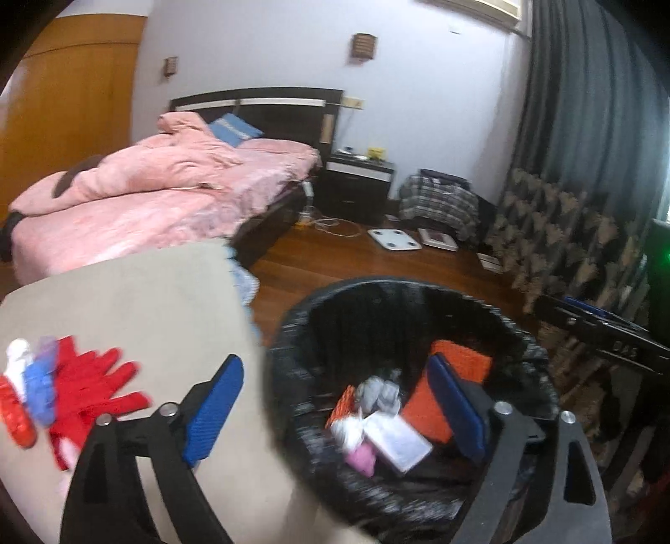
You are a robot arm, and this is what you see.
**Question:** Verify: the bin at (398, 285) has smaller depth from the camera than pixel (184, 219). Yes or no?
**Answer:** yes

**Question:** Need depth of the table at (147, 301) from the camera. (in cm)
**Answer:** ~27.8 cm

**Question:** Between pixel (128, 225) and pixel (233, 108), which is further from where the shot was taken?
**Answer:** pixel (233, 108)

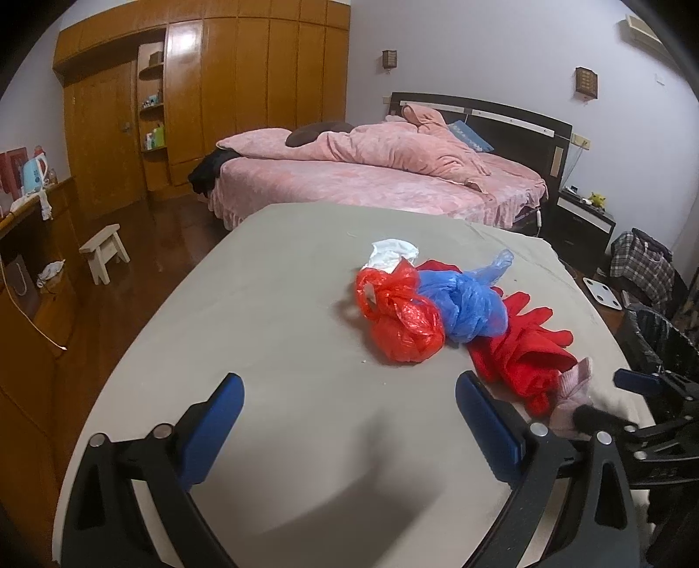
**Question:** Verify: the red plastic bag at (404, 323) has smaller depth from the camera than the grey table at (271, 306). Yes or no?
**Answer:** yes

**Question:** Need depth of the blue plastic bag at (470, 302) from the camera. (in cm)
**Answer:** ~20.7 cm

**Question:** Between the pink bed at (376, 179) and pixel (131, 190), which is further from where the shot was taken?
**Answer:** pixel (131, 190)

